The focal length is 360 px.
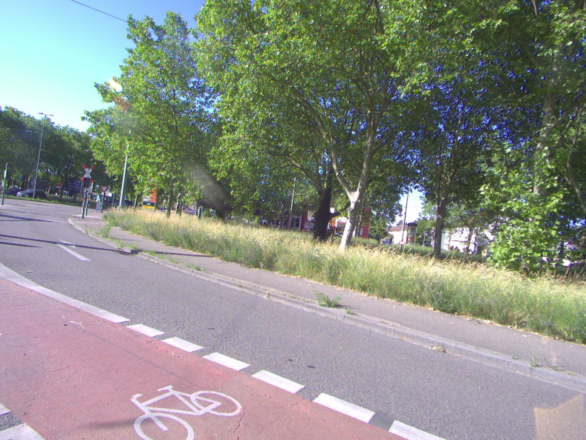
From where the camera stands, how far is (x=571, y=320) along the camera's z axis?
22.8ft

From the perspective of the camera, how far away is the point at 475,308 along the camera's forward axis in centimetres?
786

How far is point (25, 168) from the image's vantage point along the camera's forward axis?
68.1 m

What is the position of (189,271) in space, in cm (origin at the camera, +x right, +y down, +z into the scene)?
(-296, 141, 1026)

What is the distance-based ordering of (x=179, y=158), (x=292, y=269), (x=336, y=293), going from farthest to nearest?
(x=179, y=158)
(x=292, y=269)
(x=336, y=293)

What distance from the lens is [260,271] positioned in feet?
36.4

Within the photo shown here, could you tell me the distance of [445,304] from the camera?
8.11 m

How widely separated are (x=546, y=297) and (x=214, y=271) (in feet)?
26.4

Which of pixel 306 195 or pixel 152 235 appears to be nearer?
pixel 152 235

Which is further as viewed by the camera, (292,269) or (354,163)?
(354,163)

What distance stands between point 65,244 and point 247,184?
18248 mm

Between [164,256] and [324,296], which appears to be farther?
[164,256]

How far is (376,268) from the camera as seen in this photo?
32.7ft

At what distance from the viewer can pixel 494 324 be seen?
7522 mm

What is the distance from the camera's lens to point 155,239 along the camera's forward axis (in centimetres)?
1657

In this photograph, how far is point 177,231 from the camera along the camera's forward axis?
16.5 metres

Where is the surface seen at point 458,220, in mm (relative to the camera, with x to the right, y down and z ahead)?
(24364, 82, 53990)

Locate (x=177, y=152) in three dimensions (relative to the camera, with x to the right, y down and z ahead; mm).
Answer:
(-7965, -4454, 24995)

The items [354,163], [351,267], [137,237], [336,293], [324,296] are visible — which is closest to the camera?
[324,296]

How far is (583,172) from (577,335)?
17560 mm

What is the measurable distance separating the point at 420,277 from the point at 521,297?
211cm

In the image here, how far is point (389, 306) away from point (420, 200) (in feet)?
150

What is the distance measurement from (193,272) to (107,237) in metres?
7.83
